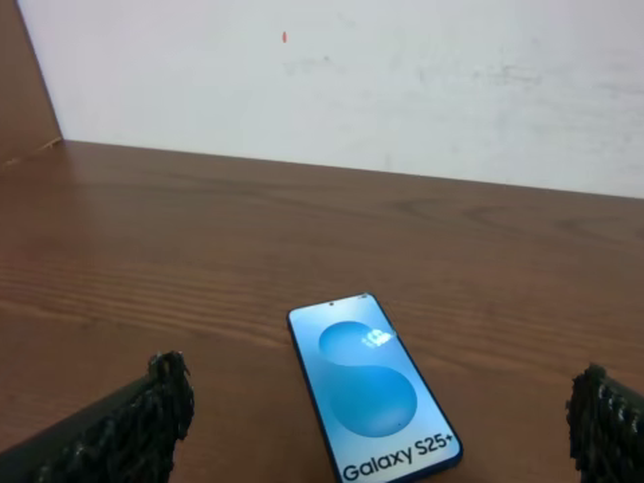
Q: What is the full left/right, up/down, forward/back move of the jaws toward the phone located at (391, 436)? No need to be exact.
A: 1 cm to the right, 15 cm down, 11 cm forward
